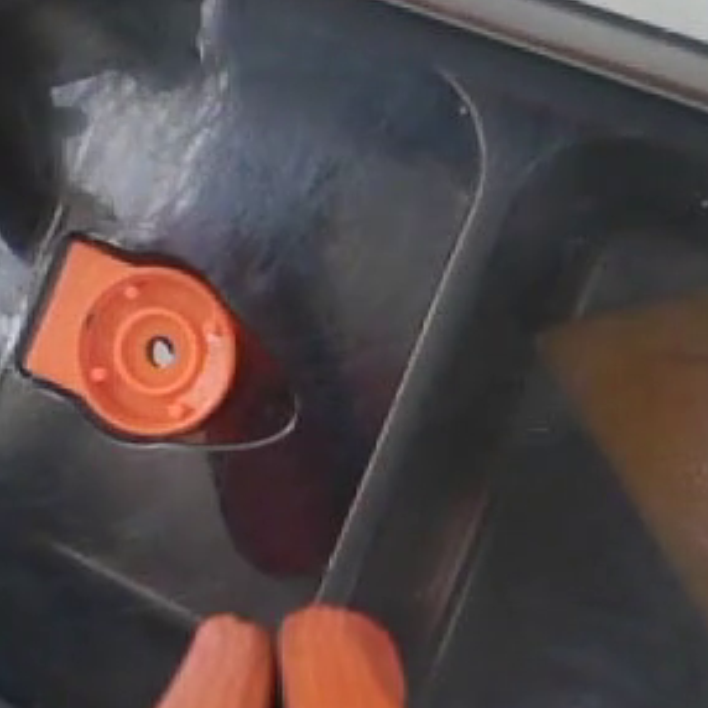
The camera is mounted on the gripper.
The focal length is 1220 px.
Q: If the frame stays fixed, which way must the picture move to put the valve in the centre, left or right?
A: right
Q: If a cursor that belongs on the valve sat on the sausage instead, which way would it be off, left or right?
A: right
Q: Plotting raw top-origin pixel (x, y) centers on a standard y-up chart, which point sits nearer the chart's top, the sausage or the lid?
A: the sausage
